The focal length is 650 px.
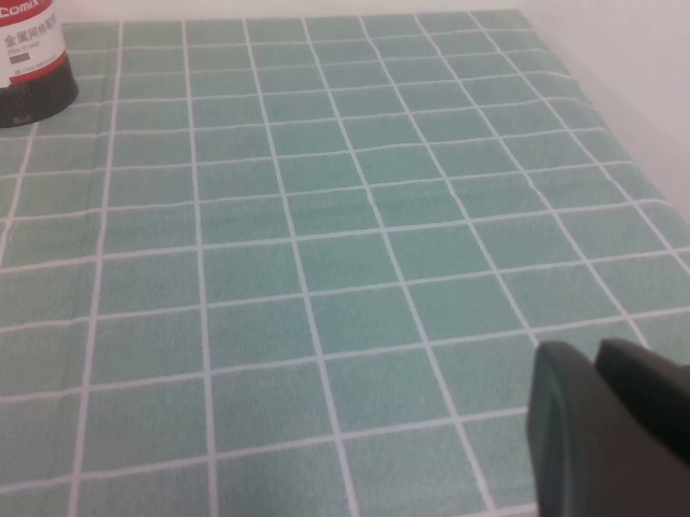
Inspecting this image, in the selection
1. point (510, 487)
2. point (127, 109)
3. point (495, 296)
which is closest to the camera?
point (510, 487)

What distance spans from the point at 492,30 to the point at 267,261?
0.406 m

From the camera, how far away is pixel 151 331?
0.320 metres

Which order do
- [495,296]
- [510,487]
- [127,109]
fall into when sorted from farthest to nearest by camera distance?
[127,109] → [495,296] → [510,487]

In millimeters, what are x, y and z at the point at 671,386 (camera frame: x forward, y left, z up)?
(95, -49, -18)

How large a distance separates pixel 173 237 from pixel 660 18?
1.500 feet

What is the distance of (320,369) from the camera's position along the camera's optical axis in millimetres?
311

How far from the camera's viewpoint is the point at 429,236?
404mm

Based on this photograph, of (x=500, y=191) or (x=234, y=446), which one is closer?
(x=234, y=446)

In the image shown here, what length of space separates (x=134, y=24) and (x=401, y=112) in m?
0.286

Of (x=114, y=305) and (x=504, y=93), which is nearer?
(x=114, y=305)

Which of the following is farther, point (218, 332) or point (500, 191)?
point (500, 191)

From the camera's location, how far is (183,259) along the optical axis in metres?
0.366

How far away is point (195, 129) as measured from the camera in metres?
0.486

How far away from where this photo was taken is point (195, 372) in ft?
0.993

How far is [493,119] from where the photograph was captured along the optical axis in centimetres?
52.4

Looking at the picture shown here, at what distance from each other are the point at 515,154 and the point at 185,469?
13.32 inches

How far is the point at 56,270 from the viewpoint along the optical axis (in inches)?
13.72

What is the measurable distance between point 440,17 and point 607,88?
0.177 m

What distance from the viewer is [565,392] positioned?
0.327 feet

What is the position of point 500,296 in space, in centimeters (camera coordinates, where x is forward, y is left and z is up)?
(36.4, -9.2, -1.7)

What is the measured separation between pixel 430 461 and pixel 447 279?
0.408ft

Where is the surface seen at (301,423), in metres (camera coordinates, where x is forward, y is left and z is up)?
(0.286, 0.015, -0.070)
